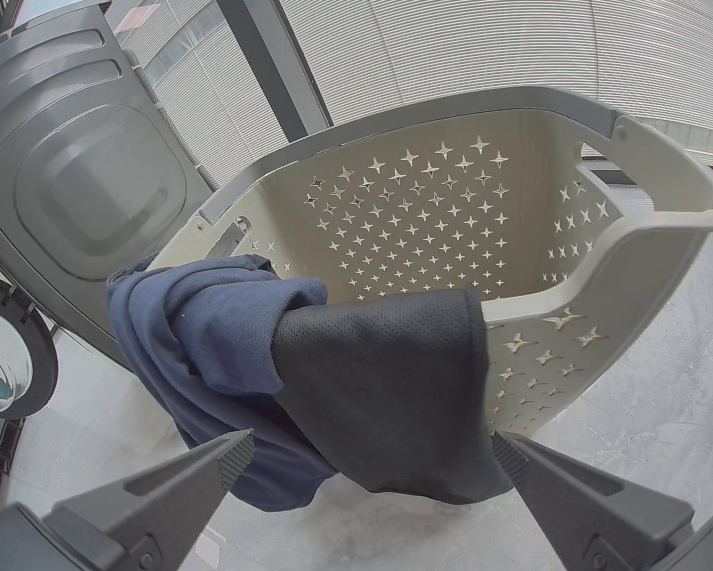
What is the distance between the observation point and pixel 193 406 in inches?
5.11

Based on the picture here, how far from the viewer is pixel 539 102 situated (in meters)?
0.185

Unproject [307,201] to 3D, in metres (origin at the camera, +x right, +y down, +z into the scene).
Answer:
(-0.066, -0.114, 0.340)

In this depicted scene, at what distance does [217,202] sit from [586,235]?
372 millimetres

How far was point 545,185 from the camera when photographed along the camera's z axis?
0.746ft

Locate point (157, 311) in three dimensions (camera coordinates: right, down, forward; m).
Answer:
(-0.094, 0.011, 0.105)

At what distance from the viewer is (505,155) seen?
24.3 centimetres

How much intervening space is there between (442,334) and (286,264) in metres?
0.303

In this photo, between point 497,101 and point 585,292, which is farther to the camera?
point 497,101

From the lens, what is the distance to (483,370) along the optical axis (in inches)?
3.37

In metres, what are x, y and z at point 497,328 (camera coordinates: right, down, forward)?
(0.054, 0.016, 0.090)

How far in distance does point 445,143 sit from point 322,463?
344 millimetres

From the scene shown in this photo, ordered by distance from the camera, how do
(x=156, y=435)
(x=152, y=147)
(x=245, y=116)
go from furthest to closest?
1. (x=245, y=116)
2. (x=156, y=435)
3. (x=152, y=147)

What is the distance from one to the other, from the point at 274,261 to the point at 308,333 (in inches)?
9.95

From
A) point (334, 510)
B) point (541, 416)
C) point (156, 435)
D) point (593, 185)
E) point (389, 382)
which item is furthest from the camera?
point (156, 435)

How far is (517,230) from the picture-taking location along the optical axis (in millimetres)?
292

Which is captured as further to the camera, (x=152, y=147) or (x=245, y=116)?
(x=245, y=116)

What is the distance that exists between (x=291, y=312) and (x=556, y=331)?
118 mm

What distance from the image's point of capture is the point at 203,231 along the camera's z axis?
0.248m

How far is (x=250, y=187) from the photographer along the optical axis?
306mm

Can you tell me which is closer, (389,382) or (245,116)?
(389,382)

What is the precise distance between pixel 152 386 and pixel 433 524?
1.151 ft

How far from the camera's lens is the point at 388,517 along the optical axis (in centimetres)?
26.9
